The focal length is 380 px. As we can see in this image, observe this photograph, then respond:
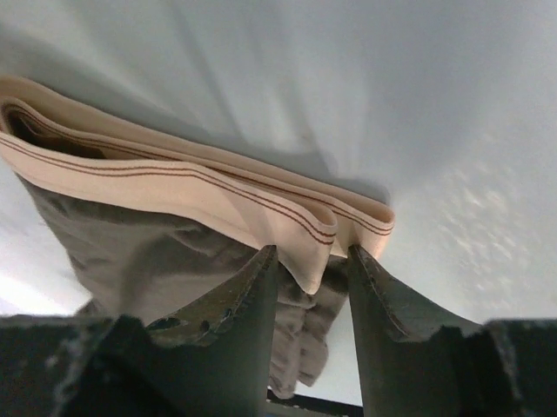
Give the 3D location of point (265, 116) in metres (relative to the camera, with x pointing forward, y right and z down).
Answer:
(0.123, -0.004, -0.030)

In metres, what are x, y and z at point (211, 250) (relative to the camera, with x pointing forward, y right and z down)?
(0.177, -0.031, 0.020)

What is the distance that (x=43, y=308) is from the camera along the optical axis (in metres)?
0.430

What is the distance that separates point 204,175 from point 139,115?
33 millimetres

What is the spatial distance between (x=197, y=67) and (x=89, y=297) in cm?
28.4

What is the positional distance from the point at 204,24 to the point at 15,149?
99 mm

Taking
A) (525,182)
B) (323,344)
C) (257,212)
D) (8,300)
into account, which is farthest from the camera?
(8,300)

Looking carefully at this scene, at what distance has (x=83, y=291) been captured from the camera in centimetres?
33.1

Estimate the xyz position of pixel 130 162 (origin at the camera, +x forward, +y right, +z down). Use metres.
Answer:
(0.144, -0.054, -0.017)

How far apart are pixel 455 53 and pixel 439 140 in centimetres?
2.6

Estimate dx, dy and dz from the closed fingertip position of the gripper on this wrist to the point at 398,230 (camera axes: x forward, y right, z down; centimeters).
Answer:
(-1.1, 3.1, -0.9)

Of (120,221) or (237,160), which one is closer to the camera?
(237,160)

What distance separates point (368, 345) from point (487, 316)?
98mm

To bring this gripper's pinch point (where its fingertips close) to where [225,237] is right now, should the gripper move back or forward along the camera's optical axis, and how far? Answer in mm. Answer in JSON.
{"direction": "forward", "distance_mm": 19}

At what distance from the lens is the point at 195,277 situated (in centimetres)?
19.2

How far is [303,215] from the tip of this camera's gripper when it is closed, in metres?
0.020

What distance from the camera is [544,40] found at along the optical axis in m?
0.077

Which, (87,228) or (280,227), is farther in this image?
(87,228)

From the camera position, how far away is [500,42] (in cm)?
8.0

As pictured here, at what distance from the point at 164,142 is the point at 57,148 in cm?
5.1

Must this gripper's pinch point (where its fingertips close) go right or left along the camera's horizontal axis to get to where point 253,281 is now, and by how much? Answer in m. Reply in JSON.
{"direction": "left", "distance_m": 0.021}

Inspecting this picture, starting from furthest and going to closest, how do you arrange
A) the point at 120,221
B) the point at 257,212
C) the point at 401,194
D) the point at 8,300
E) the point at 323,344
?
1. the point at 8,300
2. the point at 323,344
3. the point at 120,221
4. the point at 257,212
5. the point at 401,194

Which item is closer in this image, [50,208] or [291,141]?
[291,141]

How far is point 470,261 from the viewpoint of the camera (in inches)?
5.32

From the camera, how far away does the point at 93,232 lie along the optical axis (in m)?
0.199

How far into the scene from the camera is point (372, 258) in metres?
0.123

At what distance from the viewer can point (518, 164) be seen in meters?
0.100
